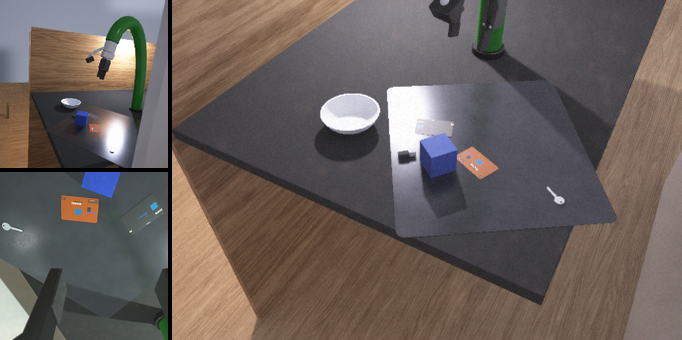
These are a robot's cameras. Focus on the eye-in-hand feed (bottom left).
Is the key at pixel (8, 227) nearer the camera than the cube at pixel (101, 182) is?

no

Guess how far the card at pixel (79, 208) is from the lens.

It's roughly 32.8 cm from the lens.

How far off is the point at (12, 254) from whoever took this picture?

40.6 cm or so.

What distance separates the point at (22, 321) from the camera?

The camera is 75.1 cm from the point at (22, 321).

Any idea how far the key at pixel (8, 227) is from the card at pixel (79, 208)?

They're about 18.5 cm apart.

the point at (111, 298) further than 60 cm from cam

no

